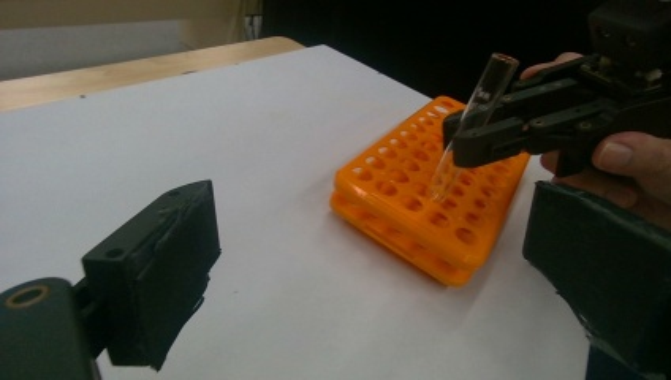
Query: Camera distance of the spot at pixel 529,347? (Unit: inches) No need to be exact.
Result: Looks like 10 in.
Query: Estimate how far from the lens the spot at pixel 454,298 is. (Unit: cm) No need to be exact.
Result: Estimated at 26 cm.
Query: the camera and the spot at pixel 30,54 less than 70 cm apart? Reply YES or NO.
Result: NO
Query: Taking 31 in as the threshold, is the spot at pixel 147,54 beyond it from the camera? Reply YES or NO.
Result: YES
